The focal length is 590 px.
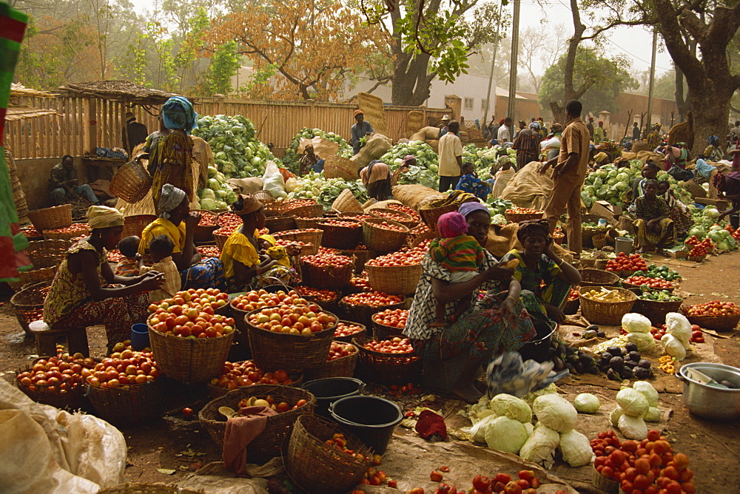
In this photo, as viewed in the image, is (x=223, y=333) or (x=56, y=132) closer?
(x=223, y=333)

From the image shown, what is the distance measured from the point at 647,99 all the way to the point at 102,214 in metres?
49.1

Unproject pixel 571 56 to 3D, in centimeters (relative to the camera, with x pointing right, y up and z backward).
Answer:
(744, 703, -2167)

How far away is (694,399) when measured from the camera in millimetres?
4094

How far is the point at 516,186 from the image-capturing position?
1047cm

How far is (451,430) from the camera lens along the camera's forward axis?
3.79 m

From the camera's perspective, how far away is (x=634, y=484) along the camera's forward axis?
3025mm

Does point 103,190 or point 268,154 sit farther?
point 268,154

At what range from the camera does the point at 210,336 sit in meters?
3.59

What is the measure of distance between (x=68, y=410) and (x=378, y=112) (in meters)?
15.9

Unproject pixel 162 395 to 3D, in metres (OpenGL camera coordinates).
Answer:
(-1.33, -0.95, -3.78)

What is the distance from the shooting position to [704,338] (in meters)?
5.79

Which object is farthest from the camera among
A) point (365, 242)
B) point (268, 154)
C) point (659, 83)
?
point (659, 83)

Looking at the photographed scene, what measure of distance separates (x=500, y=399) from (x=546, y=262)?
149 centimetres

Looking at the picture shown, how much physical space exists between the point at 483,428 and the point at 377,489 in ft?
2.90

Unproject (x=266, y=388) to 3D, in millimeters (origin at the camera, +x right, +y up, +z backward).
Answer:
(-605, -830, -3443)

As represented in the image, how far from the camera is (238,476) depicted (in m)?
3.00

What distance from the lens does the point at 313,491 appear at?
9.77ft

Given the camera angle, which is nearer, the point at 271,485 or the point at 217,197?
the point at 271,485

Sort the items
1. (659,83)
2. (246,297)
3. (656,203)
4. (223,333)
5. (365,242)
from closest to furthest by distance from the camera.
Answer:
(223,333)
(246,297)
(365,242)
(656,203)
(659,83)

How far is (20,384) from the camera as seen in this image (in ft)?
12.1

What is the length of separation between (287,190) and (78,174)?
4.10 m

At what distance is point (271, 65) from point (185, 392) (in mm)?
21664
